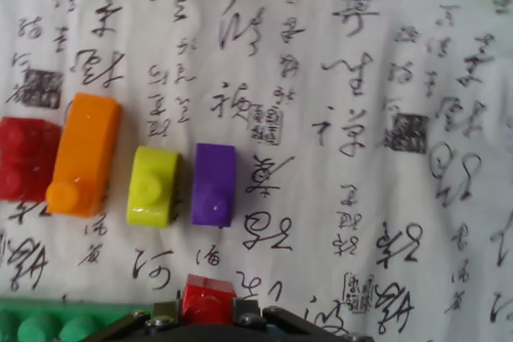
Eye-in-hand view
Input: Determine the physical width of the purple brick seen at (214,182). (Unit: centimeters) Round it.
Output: 3 cm
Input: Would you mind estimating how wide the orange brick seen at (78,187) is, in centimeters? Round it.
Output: 4 cm
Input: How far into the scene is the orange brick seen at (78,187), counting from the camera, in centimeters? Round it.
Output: 33 cm
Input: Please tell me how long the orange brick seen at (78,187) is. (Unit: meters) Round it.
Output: 0.09 m
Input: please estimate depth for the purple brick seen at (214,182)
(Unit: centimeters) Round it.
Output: 34 cm
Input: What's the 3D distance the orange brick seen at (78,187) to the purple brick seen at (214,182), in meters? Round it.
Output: 0.10 m
